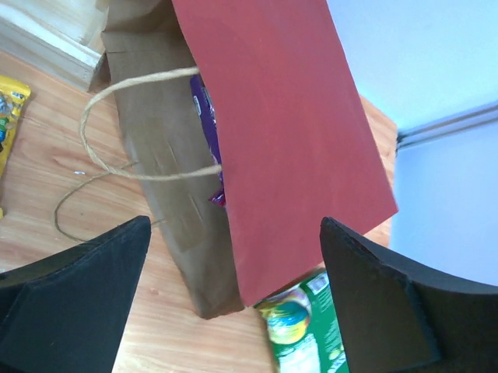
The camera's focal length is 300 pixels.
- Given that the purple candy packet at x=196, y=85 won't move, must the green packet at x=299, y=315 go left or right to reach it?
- left
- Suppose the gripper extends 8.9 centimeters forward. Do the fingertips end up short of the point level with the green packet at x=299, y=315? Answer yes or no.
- no
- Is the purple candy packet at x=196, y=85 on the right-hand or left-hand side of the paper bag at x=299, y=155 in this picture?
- left
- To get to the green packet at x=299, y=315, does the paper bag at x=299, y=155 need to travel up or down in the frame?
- down
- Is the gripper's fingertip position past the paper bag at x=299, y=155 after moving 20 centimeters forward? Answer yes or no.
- yes
